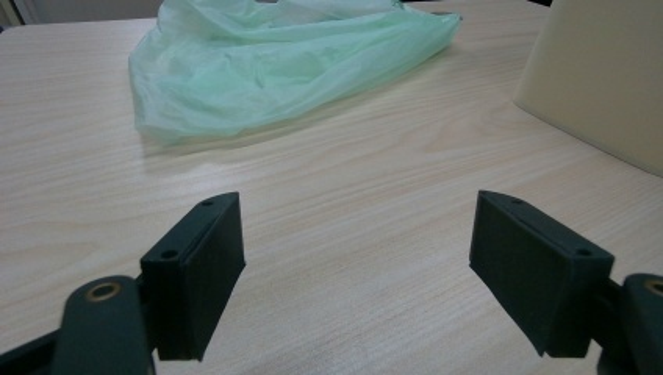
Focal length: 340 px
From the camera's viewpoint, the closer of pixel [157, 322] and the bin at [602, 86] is pixel [157, 322].
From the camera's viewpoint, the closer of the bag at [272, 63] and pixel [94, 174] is pixel [94, 174].
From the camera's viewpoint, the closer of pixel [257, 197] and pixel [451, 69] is pixel [257, 197].
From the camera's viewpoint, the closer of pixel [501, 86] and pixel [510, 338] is pixel [510, 338].
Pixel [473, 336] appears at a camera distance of 14.2 centimeters.
